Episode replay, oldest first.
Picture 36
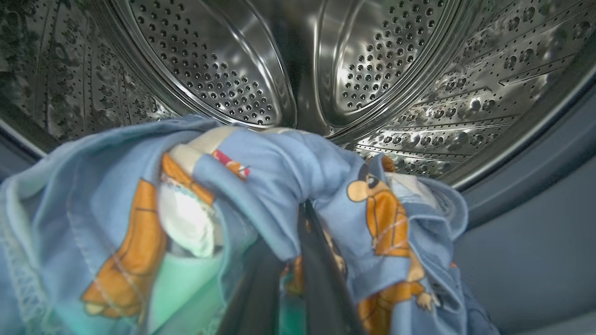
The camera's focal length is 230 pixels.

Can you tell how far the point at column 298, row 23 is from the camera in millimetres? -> The distance between the lens and the point at column 298, row 23 is 289 millimeters.
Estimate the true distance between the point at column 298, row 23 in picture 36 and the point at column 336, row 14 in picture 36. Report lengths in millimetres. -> A straight line from the point at column 298, row 23 in picture 36 to the point at column 336, row 14 in picture 36 would be 50 millimeters long.
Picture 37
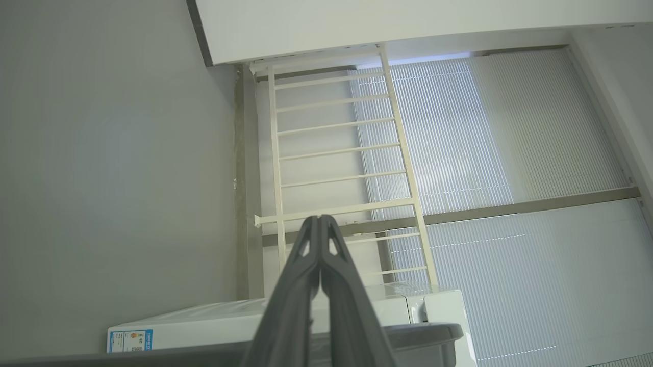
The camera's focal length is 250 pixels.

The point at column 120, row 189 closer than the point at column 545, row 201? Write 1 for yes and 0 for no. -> 1
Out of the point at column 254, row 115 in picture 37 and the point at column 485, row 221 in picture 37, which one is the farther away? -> Looking at the point at column 254, row 115 in picture 37 and the point at column 485, row 221 in picture 37, the one further back is the point at column 254, row 115 in picture 37.
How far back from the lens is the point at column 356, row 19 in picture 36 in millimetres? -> The point at column 356, row 19 in picture 36 appears at a camera distance of 290 millimeters.
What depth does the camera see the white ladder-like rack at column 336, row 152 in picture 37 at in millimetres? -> The white ladder-like rack at column 336, row 152 in picture 37 is at a depth of 1452 millimeters.
